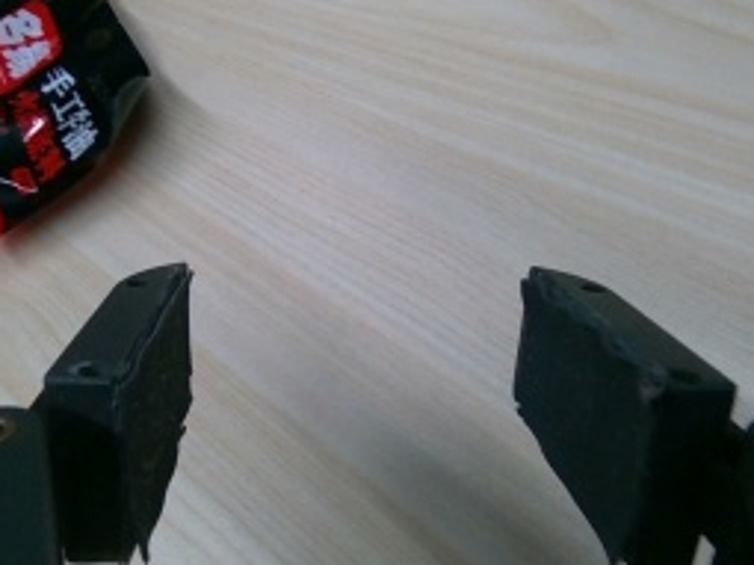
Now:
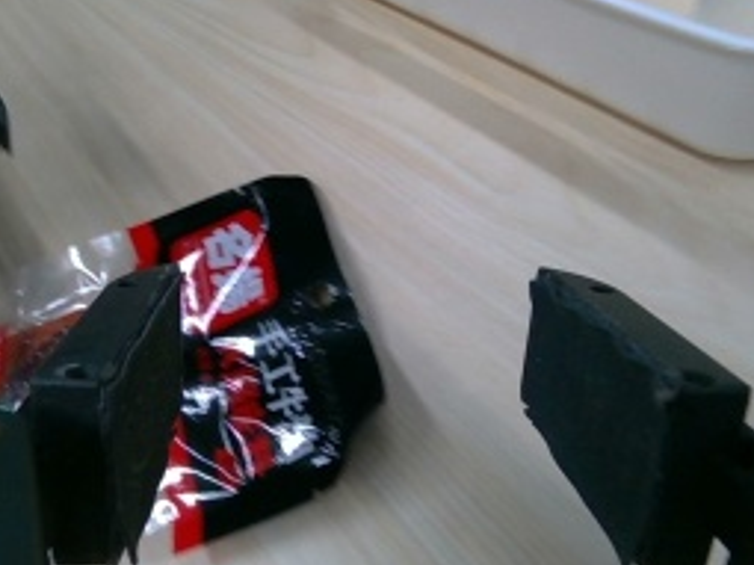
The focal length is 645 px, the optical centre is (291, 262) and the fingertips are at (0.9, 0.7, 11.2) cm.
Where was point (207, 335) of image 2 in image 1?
[1, 95]
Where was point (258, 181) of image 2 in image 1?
out of view
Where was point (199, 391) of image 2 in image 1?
out of view
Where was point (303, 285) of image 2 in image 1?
[83, 37]
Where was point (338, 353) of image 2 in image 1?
[114, 72]
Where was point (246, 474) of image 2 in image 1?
[39, 181]
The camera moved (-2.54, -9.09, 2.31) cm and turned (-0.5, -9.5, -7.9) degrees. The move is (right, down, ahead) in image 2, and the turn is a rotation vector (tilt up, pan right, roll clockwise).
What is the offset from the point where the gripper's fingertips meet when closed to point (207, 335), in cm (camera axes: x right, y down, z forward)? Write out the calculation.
In image 1: (1, 95)
Lens distortion: small
Corrected for the turn = (1, 95) rotated by (0.5, 9.5, 7.9) degrees = (145, 69)
Disparity in y = 69 - 335 = -266 px
Pixels from centre = 69 - 262 = -193 px
Depth = (focal length × move down - pixels from centre × move ahead) / disparity = (645 × (-9.09) - (-193) × 2.31) / (-266) = (-5863.05 - (-445.83)) / (-266) = -5417.22 / (-266) = 20.4 cm
Right of the camera = (x - centre x) × depth / focal length = (207 - 291) × 20.4 / 645 = -2.7 cm
Down from the camera = (y - centre y) × depth / focal length = (335 - 262) × 20.4 / 645 = 2.3 cm
Offset = (right, down, depth) - fingertips = (-2.7, 2.3, 20.4) - (0.9, 0.7, 11.2) = (-3.6, 1.6, 9.2) cm
Would the fingertips close on that exact spot? no
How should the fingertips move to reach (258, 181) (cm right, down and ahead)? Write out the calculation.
In image 1: out of view, so can't triangulate
Depth ≈ 23.2 cm
Right of the camera = (x - centre x) × depth / focal length = (258 - 291) × 23.2 / 645 = -1.2 cm
Down from the camera = (y - centre y) × depth / focal length = (181 - 262) × 23.2 / 645 = -2.9 cm
Offset = (right, down, depth) - fingertips = (-1.2, -2.9, 23.2) - (0.9, 0.7, 11.2) = (-2.1, -3.6, 12.0) cm
Would the fingertips close on that exact spot? no
